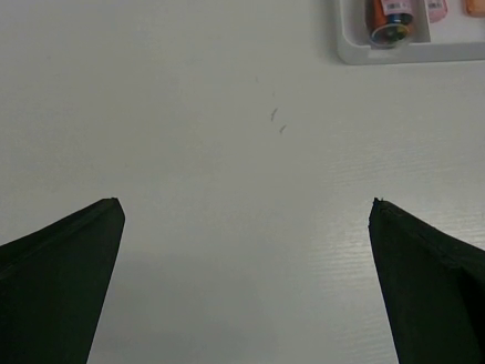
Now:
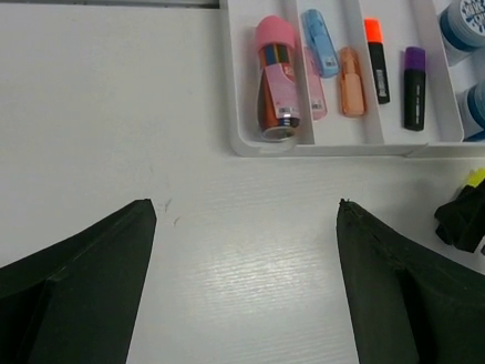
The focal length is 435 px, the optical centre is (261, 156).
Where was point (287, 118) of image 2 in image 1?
[397, 14]
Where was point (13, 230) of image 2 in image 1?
[136, 138]
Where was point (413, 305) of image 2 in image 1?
on the gripper
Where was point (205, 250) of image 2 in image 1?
[312, 158]
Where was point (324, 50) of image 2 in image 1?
out of view
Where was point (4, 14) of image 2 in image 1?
out of view
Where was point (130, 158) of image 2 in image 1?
[236, 71]
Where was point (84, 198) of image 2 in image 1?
[195, 109]
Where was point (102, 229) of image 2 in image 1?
on the gripper
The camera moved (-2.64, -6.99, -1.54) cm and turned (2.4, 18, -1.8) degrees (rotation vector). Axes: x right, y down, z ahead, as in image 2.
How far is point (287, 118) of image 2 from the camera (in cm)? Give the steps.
Match in image 1: (397, 14)
Lens distortion: small
Without the rotation = (397, 14) rotated by (-2.4, -18, 1.8) degrees = (259, 42)
Disparity in y = 42 - 118 = -76 px
Pixels from centre = 42 - 156 = -114 px
Depth = (focal length × move down - pixels from centre × move ahead) / disparity = (435 × (-6.99) - (-114) × (-1.54)) / (-76) = (-3040.65 - 175.56) / (-76) = -3216.21 / (-76) = 42.3 cm
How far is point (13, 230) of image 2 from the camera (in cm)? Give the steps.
Match in image 1: (136, 138)
Lens distortion: small
Without the rotation = (136, 138) rotated by (-2.4, -18, 1.8) degrees = (-32, 148)
Disparity in y = 148 - 230 = -82 px
Pixels from centre = 148 - 156 = -8 px
Depth = (focal length × move down - pixels from centre × move ahead) / disparity = (435 × (-6.99) - (-8) × (-1.54)) / (-82) = (-3040.65 - 12.32) / (-82) = -3052.97 / (-82) = 37.2 cm
